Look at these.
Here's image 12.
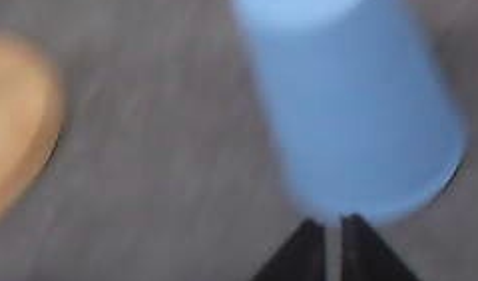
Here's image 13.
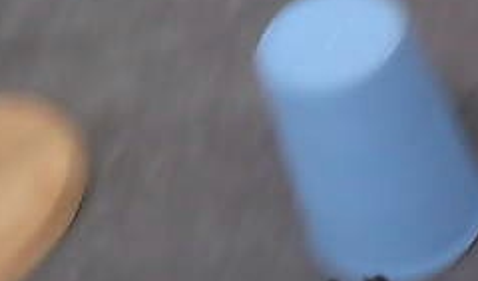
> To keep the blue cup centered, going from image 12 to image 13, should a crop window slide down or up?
down
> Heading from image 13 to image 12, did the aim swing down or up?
down
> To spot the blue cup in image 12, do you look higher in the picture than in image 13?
yes
